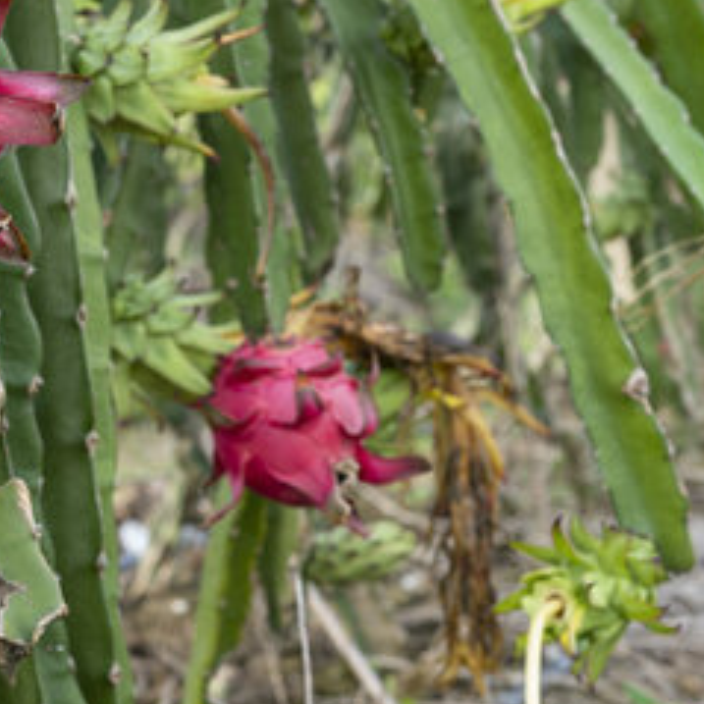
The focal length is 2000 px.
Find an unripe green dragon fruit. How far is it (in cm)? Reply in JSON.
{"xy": [154, 72], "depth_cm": 98.9}
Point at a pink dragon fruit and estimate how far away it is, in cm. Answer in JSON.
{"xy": [296, 425], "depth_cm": 100.3}
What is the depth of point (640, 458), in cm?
99.7
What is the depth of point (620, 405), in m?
1.001
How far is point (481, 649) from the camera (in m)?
1.226
